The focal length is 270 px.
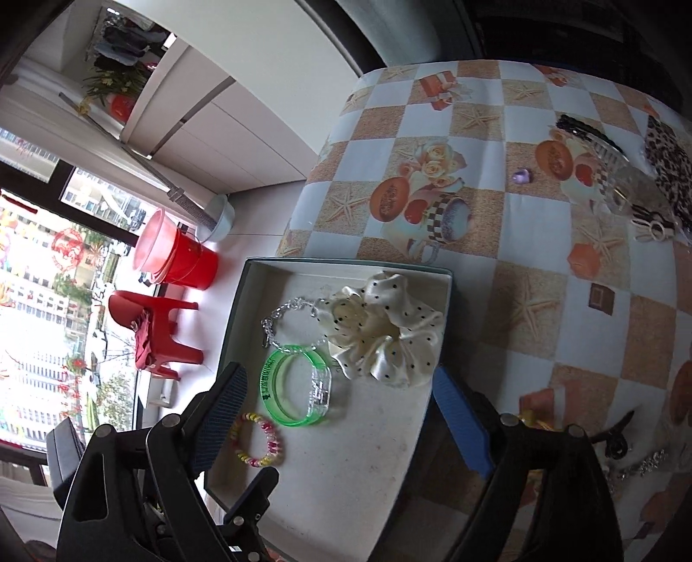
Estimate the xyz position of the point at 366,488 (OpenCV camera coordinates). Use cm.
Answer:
(2.3, 16.2, 18.0)

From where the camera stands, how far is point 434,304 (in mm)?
192

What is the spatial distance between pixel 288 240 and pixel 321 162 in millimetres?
116

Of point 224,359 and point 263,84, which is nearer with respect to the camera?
point 224,359

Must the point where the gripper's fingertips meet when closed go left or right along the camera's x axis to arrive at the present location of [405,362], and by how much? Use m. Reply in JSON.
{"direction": "right", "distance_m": 0.045}

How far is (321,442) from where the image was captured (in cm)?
21.2

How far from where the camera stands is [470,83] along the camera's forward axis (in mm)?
229

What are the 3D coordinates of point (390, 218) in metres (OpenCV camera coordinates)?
(0.048, -0.073, 0.241)

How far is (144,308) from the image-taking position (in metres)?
1.18

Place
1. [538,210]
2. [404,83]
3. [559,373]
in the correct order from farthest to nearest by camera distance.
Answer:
1. [404,83]
2. [538,210]
3. [559,373]

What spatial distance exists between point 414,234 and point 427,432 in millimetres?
165

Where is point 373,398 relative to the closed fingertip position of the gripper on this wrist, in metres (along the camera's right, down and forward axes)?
(0.026, 0.046, 0.071)

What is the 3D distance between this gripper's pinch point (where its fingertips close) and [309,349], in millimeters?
101

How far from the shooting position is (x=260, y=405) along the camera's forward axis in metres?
0.26

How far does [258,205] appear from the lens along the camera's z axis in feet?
4.43

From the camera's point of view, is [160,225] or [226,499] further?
[160,225]

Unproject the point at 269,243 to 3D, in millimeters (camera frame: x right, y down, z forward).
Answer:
(-335, -250, 1236)

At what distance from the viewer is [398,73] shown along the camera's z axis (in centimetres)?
29.8

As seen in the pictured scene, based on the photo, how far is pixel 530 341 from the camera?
15.4 cm

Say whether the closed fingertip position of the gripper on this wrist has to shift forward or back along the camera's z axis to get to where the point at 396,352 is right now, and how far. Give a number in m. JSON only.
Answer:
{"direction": "forward", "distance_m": 0.050}

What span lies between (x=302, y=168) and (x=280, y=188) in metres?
0.30

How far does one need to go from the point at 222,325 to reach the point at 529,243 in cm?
135.1

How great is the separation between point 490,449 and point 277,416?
206mm

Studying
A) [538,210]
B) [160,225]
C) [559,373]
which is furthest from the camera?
[160,225]

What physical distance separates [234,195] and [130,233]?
28.84 inches

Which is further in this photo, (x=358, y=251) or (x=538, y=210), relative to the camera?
(x=358, y=251)

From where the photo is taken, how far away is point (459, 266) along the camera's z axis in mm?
198
